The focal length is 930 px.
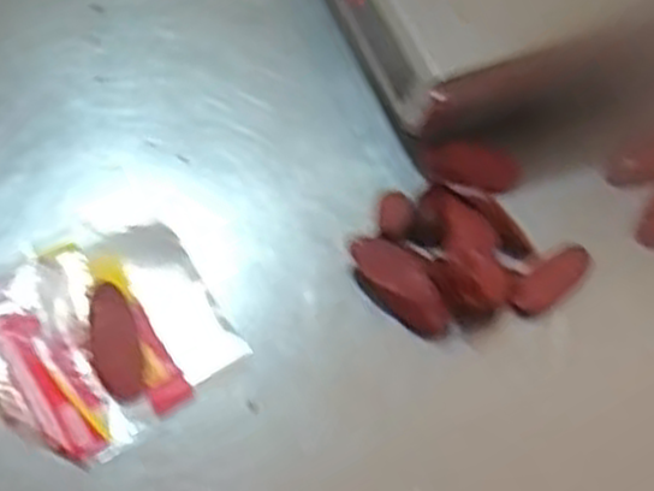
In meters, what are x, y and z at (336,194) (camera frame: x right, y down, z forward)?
(0.008, -0.045, 0.821)

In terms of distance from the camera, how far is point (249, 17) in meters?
0.91

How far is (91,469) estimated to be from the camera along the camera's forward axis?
0.69 metres

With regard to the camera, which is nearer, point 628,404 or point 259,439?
point 259,439

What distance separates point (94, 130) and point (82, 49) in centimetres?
9.8

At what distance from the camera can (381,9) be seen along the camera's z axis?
33.38 inches

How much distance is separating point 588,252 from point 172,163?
14.69 inches

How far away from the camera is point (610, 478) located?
0.80 metres

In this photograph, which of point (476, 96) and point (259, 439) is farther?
point (476, 96)

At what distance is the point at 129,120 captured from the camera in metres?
0.84

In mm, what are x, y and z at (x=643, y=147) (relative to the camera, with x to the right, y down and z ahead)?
(280, -87, 826)

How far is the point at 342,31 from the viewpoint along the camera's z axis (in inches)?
35.86

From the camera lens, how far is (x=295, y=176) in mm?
828

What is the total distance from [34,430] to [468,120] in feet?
1.48

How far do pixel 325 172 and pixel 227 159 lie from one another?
0.09 metres

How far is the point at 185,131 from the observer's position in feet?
2.75

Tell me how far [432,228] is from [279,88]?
0.21 m

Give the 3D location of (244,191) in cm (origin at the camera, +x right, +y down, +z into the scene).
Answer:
(-7.3, -4.7, 81.7)

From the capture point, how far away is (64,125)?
829 mm

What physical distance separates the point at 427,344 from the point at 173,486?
22.6cm

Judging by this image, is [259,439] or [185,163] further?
[185,163]
